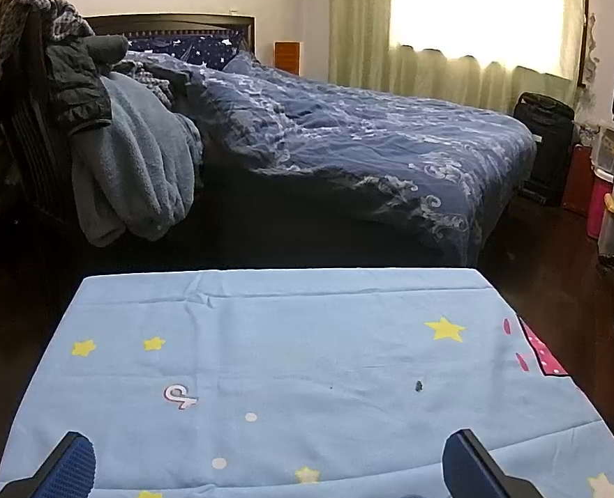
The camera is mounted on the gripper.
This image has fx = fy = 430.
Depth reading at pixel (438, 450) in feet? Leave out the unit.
1.0
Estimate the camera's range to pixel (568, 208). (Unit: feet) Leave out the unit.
8.6
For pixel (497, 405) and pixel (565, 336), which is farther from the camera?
pixel (565, 336)
